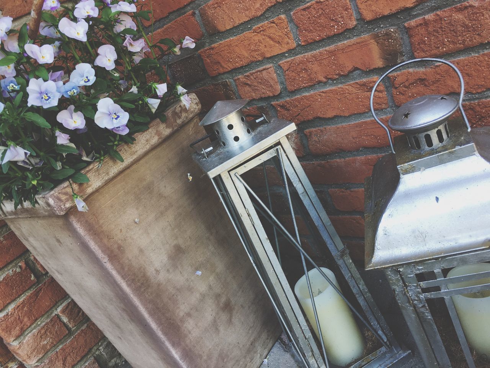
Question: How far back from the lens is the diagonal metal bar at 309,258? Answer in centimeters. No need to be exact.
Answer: 99 cm

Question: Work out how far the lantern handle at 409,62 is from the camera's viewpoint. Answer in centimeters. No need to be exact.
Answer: 84 cm

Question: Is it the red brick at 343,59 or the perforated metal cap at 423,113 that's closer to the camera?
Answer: the perforated metal cap

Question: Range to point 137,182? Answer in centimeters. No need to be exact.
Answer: 102 cm

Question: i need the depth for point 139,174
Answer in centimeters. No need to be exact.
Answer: 103 cm

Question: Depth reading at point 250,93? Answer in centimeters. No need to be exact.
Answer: 119 cm

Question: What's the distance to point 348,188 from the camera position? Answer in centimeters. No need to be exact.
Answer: 118 cm

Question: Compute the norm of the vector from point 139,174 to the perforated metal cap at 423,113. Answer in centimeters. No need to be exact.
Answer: 48 cm

